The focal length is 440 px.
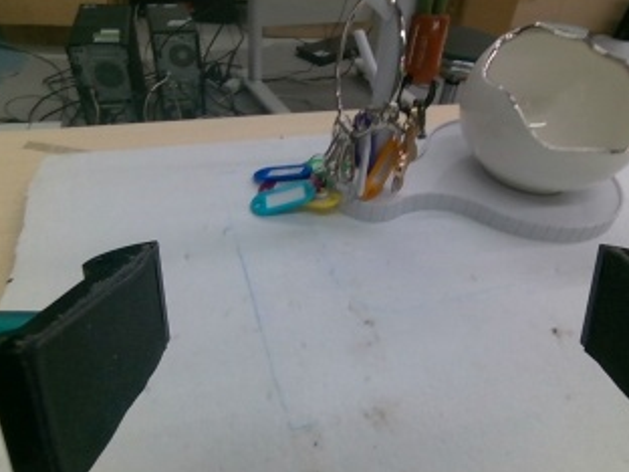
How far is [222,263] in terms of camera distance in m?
0.279

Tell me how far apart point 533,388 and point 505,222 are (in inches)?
5.23

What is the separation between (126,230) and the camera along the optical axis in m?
0.293

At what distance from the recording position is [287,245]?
29.7cm

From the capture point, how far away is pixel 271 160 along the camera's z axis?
0.371 m

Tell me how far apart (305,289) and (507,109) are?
18.3 centimetres

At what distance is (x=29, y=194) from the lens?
0.314 m

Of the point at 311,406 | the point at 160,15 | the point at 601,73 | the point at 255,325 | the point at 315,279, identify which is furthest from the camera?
the point at 160,15

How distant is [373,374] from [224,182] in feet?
0.620

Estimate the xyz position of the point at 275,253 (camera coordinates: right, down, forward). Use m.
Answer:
(-0.026, 0.011, 0.289)

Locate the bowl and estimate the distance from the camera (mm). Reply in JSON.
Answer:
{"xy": [549, 115], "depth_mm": 379}

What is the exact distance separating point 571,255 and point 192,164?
29.9 cm

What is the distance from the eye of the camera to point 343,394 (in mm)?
219

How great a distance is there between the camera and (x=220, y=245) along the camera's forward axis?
0.956 feet

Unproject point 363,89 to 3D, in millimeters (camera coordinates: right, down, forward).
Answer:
(230, -677, 2018)

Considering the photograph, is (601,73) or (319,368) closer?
(319,368)

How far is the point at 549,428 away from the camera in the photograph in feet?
0.699

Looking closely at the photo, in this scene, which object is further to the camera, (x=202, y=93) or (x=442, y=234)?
(x=202, y=93)
